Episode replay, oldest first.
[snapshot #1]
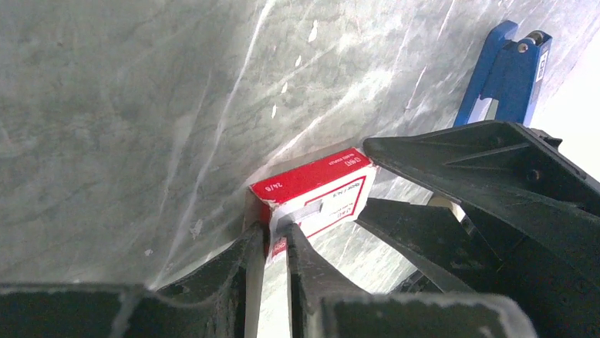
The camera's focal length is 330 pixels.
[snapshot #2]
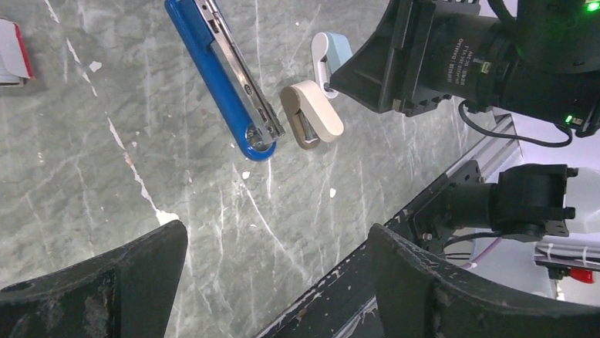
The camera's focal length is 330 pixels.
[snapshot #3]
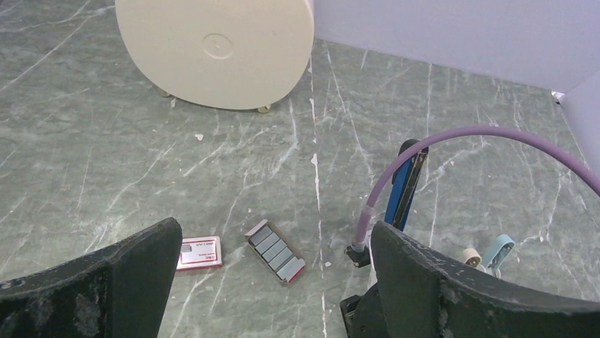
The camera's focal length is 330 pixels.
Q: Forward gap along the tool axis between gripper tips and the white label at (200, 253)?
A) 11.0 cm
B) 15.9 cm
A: A)
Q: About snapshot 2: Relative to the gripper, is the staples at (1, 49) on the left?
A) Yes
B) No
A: A)
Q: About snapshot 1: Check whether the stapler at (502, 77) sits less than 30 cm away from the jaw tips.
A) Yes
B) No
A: A)
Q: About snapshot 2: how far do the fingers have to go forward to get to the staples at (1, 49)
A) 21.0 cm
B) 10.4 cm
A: B)
